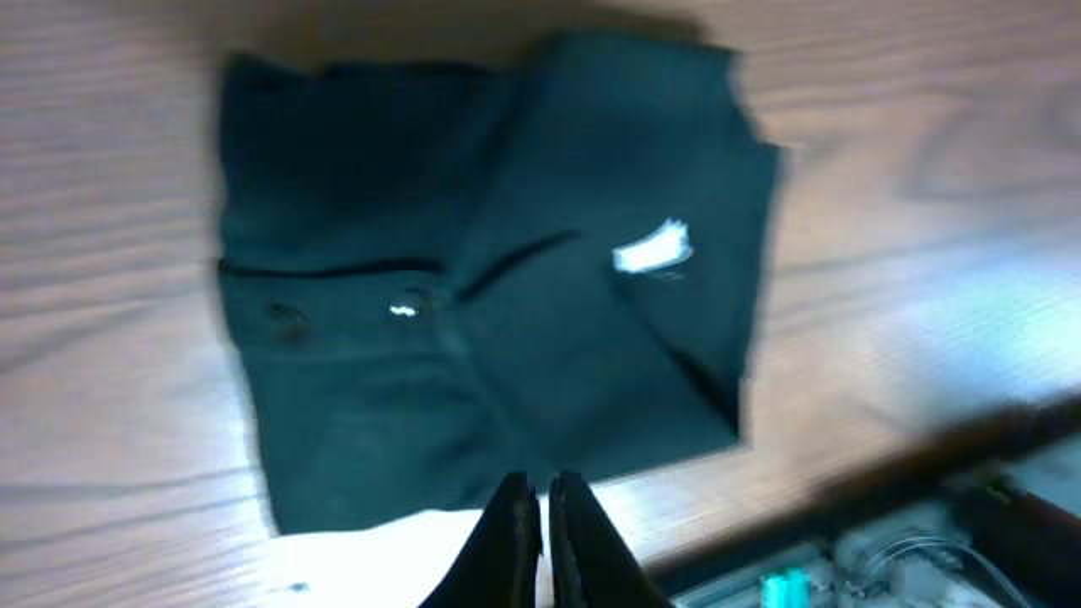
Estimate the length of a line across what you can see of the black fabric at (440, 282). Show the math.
Actual size ≈ 24.3 cm
Edge pixels: (222, 299), (759, 258)
Apparent size = √((759 − 222)² + (299 − 258)²) = 539 px
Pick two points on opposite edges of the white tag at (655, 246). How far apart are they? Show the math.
Actual size ≈ 3.8 cm
Edge pixels: (613, 261), (688, 236)
Apparent size = √((688 − 613)² + (261 − 236)²) = 79 px
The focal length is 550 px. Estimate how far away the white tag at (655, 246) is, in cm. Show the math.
Distance = focal length × actual size ÷ apparent size = 550 × 3.8 ÷ 79 = 26.5 cm
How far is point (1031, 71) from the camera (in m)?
0.283
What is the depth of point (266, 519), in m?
0.232
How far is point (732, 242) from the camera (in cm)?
27.0
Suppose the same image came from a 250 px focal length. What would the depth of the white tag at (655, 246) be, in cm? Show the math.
Distance = focal length × actual size ÷ apparent size = 250 × 3.8 ÷ 79 = 12.0 cm
